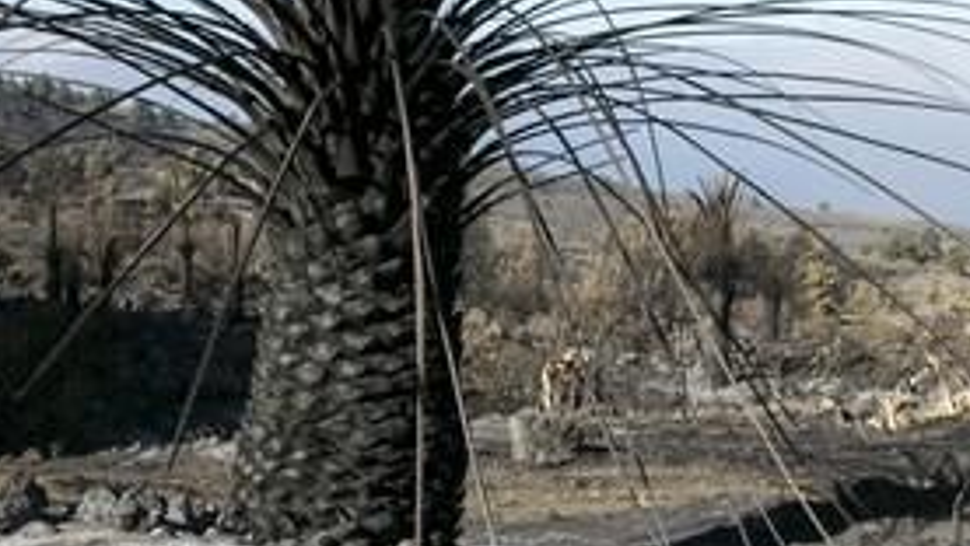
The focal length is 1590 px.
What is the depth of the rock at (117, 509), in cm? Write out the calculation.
Edges: (76, 504), (152, 514)
Physical size ≈ 18.9 cm
Size in pixels = √((152 − 76)² + (514 − 504)²) = 77 px
Depth = focal length × physical size ÷ size in pixels = 1590 × 18.9 ÷ 77 = 390.3 cm
